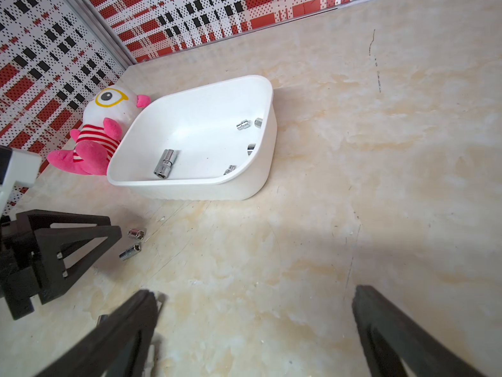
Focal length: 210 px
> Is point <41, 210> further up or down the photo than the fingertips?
up
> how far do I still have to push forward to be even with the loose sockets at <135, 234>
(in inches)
7.1 in
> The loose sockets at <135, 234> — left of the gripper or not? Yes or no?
yes
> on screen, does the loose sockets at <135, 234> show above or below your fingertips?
above
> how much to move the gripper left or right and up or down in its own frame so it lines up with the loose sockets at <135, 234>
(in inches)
left: 6.7 in, down: 4.4 in
